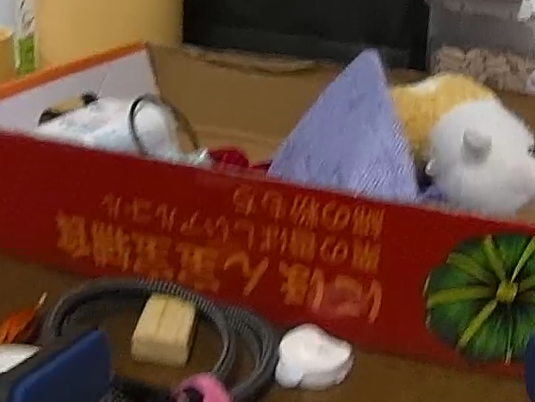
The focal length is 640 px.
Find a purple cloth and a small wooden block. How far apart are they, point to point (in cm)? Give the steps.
Purple cloth: pixel (348, 131), depth ≈ 31.7 cm
Small wooden block: pixel (162, 327), depth ≈ 23.9 cm
Gap in the image plane ≈ 11.1 cm
Depth gap = 31.7 - 23.9 = 7.8 cm
Straight-line distance = √(gap in the image plane² + depth gap²) = √(11.1² + 7.8²) = 13.6 cm
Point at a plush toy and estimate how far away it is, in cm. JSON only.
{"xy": [478, 145], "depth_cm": 27.7}
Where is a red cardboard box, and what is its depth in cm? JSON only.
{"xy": [231, 238], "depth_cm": 25.2}
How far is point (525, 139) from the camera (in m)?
0.293
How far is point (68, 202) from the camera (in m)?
0.270
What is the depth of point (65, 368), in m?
0.107
